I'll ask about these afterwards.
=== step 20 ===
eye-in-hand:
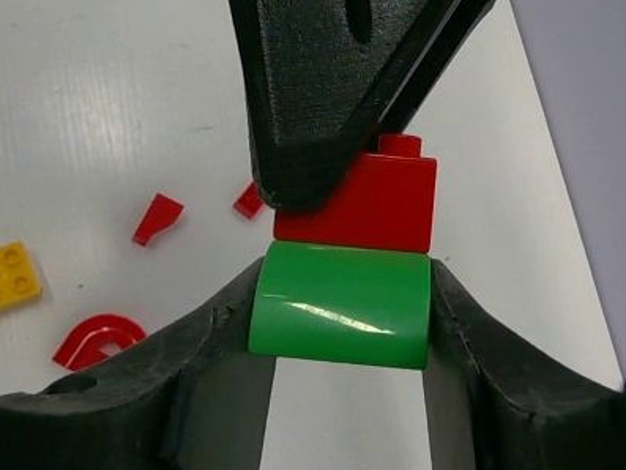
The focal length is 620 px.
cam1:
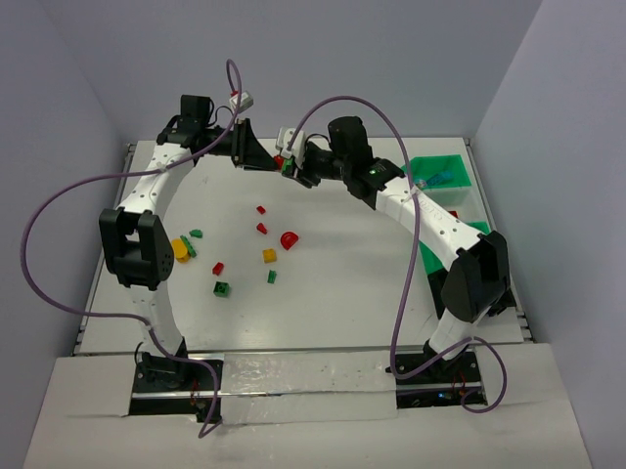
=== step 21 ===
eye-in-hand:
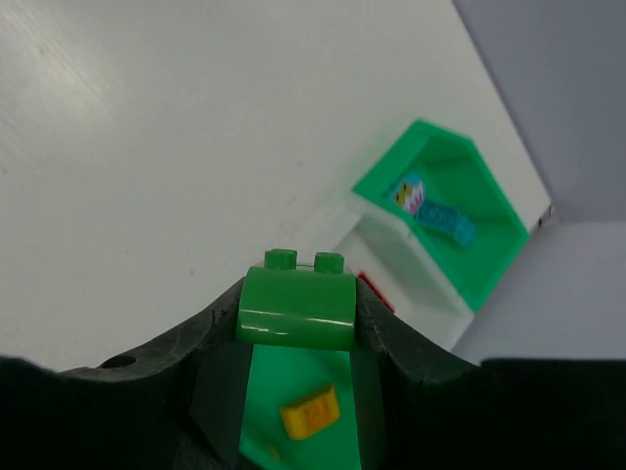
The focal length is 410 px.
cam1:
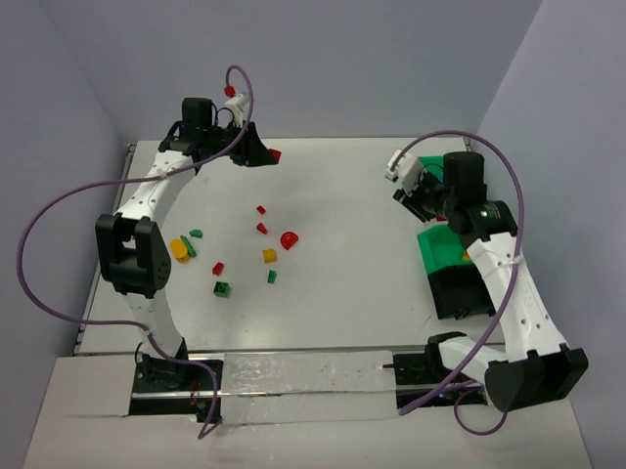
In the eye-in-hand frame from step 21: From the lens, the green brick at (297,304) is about 120 millimetres away.
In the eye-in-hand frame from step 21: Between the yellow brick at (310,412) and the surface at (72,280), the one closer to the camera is the surface at (72,280).
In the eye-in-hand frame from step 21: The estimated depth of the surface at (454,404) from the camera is 41 millimetres.
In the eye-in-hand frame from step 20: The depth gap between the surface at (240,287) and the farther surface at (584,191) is 403 millimetres.
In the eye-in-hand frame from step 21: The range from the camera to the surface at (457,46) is 512 millimetres.
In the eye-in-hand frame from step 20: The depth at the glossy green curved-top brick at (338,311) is 114 millimetres.
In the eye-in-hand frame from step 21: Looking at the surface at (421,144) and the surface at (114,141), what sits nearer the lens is the surface at (114,141).
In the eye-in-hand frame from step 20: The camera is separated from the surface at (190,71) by 442 millimetres.
